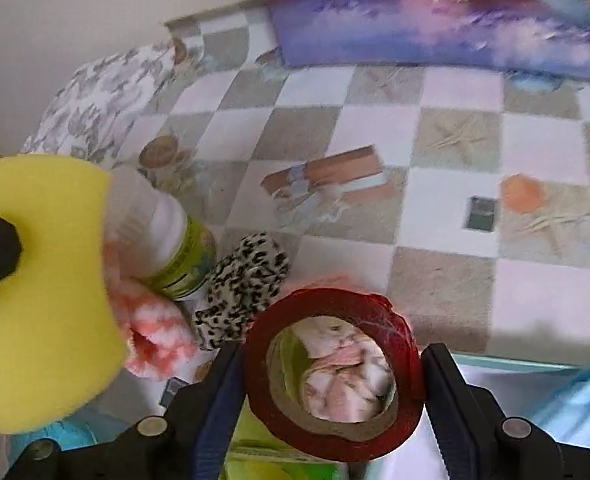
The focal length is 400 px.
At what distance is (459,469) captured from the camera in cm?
7.3

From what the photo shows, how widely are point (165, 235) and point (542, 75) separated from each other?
317 mm

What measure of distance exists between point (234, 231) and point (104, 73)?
426mm

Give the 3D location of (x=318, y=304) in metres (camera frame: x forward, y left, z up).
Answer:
(0.111, -0.006, -0.018)

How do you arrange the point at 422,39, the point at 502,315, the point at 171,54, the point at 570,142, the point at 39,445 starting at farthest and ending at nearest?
the point at 171,54 > the point at 422,39 > the point at 570,142 > the point at 502,315 > the point at 39,445

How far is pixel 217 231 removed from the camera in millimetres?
305

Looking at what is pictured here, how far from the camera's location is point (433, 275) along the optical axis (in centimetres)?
23.2

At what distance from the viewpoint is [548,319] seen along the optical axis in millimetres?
194

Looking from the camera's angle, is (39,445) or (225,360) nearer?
(39,445)

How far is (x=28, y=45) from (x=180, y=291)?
694 mm

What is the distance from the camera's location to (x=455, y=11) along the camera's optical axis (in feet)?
0.86

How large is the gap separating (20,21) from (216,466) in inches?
32.42

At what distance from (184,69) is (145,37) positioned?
0.510 feet

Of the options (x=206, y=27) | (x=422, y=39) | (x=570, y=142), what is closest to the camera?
(x=570, y=142)

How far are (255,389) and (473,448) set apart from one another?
6.5 cm

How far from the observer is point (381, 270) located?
0.805 ft

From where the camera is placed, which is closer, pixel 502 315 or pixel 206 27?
pixel 502 315

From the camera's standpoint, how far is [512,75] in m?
0.28

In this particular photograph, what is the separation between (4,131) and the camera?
2.947 ft

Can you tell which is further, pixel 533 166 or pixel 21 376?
pixel 533 166

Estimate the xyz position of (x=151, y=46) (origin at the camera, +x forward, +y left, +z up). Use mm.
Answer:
(515, 218, 284)

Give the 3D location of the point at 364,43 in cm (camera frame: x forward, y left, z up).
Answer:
(31.8, -5.9, 17.4)

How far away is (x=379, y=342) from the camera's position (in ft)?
0.34
